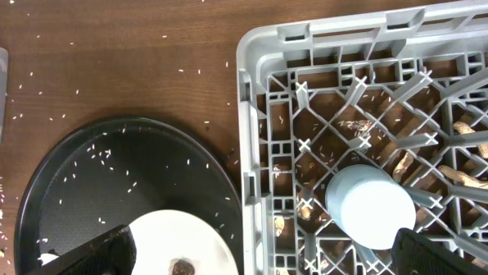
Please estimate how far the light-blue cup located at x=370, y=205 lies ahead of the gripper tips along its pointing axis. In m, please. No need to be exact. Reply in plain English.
Looking down the gripper's axis, the fingertips are behind the light-blue cup located at x=370, y=205 by 0.10 metres.
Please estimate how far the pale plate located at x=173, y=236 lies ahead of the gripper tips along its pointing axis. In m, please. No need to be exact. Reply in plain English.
Looking down the gripper's axis, the fingertips are behind the pale plate located at x=173, y=236 by 0.20 metres.
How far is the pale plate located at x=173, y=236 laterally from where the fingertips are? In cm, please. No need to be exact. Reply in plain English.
Seen from the wrist camera, the pale plate located at x=173, y=236 is offset from the fingertips by 12 centimetres to the left.
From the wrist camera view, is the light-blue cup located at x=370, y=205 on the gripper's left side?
no
